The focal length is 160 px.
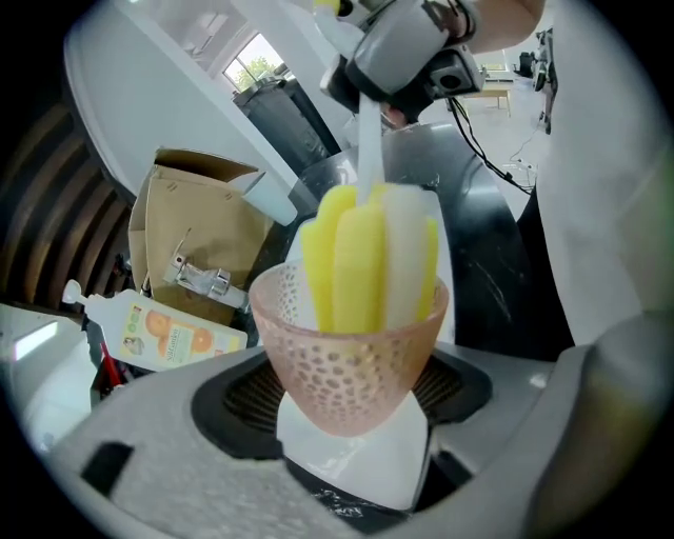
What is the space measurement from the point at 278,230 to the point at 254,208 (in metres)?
0.085

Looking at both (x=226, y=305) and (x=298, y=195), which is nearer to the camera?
(x=226, y=305)

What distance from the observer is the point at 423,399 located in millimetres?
61

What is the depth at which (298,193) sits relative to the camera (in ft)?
1.490

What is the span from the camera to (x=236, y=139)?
526 millimetres

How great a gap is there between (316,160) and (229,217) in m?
0.952

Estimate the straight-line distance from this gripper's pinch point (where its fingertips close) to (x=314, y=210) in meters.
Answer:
0.320

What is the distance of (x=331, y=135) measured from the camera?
1.200 meters

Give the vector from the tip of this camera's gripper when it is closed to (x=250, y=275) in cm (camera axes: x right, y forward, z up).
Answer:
(-23.5, 26.0, 3.3)

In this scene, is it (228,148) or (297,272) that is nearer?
(297,272)

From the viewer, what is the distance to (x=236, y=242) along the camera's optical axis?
1.104 feet

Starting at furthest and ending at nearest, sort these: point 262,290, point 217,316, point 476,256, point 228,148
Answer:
point 228,148
point 217,316
point 476,256
point 262,290

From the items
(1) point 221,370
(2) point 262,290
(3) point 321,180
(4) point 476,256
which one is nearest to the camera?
(1) point 221,370

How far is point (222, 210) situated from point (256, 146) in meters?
0.528

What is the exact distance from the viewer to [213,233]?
0.926ft

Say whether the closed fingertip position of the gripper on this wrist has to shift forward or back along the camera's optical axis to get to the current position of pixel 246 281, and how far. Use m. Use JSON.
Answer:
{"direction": "forward", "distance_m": 0.253}

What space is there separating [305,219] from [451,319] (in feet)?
1.142

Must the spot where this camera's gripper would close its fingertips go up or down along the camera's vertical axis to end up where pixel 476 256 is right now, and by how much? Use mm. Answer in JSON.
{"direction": "up", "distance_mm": 66}

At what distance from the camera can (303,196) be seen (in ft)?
1.392

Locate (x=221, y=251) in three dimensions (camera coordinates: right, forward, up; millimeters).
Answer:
(-263, 305, 36)

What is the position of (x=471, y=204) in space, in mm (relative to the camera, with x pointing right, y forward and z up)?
(181, 175, 87)

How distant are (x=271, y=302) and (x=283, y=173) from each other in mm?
861

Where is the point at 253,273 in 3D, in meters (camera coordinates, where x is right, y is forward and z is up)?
(-0.216, 0.366, -0.014)

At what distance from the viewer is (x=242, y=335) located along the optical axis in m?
0.254

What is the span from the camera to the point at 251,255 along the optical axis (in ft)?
1.242

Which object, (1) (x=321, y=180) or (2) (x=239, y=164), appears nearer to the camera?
(2) (x=239, y=164)

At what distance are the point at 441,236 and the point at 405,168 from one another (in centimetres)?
17.8
